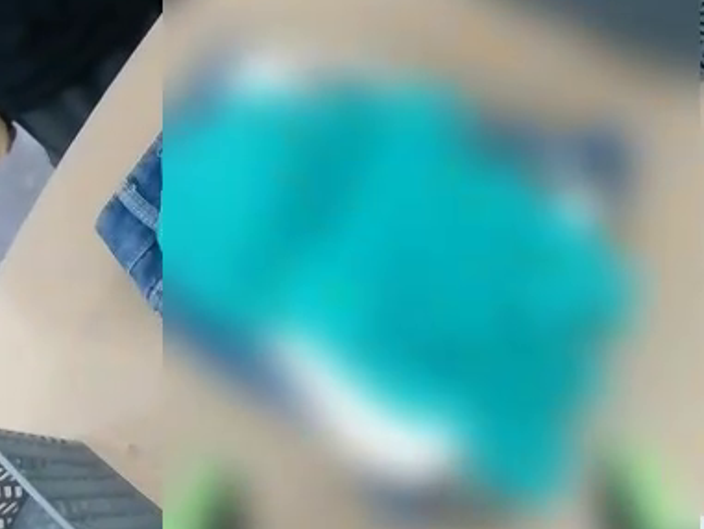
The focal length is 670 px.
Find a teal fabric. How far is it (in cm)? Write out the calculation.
Pixel: (348, 213)
Endpoints: (336, 356), (473, 123)
Apparent size = sqrt((473 - 336)**2 + (356 - 123)**2) = 270 px
Actual size ~ 3.9 cm
Depth = focal length * actual size / apparent size = 670 * 3.9 / 270 = 9.7 cm
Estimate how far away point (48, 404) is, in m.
0.442
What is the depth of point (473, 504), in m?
0.093
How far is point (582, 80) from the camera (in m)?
0.094
